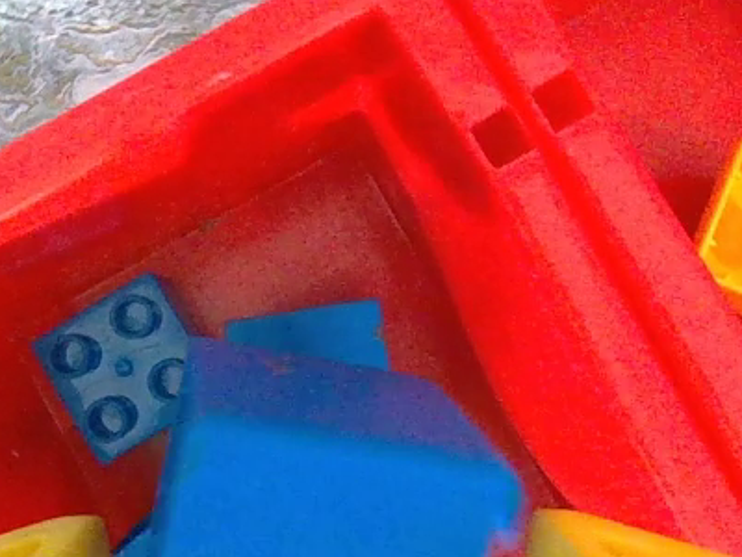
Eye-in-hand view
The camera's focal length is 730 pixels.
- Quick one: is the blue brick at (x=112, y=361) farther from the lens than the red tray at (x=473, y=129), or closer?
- farther
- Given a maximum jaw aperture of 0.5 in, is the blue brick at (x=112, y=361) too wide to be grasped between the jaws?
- yep
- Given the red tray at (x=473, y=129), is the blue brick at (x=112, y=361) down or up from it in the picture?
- down
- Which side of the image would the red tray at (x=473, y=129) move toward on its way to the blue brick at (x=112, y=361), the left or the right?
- left
